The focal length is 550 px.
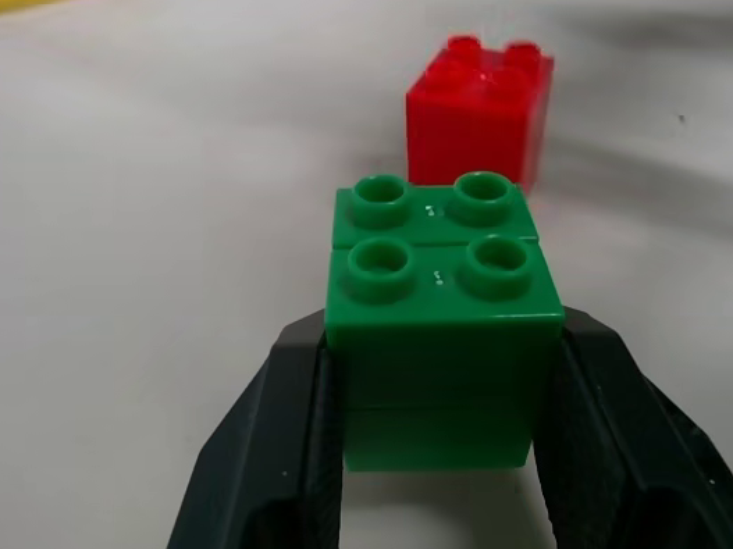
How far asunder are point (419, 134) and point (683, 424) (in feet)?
0.330

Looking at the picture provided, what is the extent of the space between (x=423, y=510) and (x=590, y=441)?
0.040 meters

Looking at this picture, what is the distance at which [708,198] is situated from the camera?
0.156 m

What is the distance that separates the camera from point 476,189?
10.0cm

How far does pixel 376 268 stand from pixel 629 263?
0.289 ft

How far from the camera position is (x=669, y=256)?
0.141 m

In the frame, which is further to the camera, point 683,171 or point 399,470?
point 683,171

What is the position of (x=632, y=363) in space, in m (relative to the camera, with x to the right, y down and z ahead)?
(0.035, 0.012, 0.070)

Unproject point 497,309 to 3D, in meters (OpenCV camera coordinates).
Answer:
(0.018, 0.005, 0.074)

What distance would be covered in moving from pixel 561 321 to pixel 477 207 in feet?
0.084

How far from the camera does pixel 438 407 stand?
0.282ft

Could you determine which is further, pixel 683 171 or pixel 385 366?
pixel 683 171

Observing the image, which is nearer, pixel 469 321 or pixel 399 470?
pixel 469 321

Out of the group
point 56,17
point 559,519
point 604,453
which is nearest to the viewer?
point 604,453

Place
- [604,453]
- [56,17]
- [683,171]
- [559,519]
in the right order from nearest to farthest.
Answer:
[604,453] < [559,519] < [683,171] < [56,17]

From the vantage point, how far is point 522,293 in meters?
0.076

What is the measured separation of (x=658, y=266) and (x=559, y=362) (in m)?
0.081

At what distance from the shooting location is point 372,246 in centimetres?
8.4

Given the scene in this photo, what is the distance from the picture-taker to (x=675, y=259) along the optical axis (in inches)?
5.54

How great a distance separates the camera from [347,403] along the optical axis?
0.085 metres

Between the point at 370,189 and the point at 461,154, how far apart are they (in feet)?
0.177

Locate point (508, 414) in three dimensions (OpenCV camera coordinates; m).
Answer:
(0.023, 0.023, 0.087)

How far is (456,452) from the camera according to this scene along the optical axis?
0.096m
